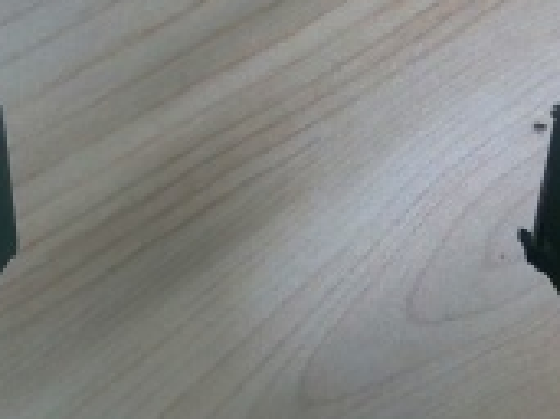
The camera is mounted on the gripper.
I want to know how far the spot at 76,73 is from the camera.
Roughly 14.2 cm.
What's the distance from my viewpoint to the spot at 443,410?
Looks like 16.3 cm.
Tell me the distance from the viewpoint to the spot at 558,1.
It's about 16.3 cm away.
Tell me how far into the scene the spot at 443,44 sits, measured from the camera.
I'd estimate 15.8 cm.
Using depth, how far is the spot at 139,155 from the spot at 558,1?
That's roughly 10.0 cm.
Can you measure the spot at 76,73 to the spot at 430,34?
roughly 7.7 cm
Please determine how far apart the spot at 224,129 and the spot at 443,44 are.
My estimate is 5.2 cm.
